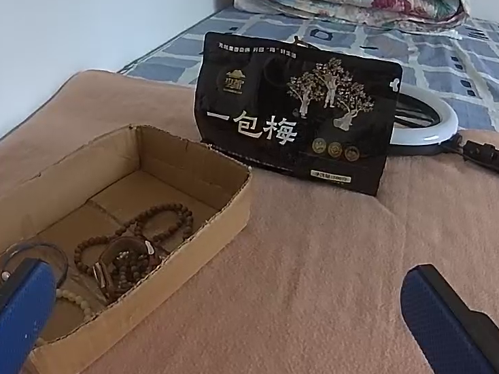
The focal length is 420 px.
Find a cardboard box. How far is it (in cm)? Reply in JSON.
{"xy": [128, 171], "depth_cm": 48.0}
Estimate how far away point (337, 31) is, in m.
1.067
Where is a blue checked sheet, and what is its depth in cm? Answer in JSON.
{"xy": [479, 67], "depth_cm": 87.0}
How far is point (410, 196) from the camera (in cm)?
45.3
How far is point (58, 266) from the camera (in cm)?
35.5
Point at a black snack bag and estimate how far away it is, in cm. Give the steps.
Pixel: (294, 110)
Edge pixels: (282, 172), (305, 46)
Span in the image = sqrt((305 - 282)^2 + (172 - 46)^2) = 128 px
Physical span: about 14.7 cm
Depth = focal length * physical span / span in the image = 420 * 14.7 / 128 = 48.2 cm
